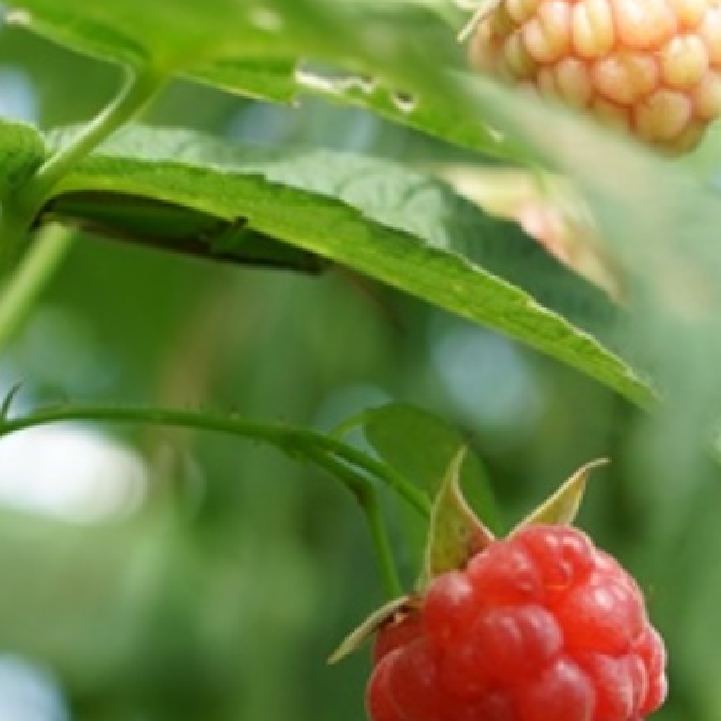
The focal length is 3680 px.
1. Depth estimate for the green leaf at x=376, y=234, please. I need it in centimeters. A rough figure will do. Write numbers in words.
Twenty-two centimetres
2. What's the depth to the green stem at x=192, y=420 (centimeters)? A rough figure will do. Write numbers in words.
Twenty-three centimetres
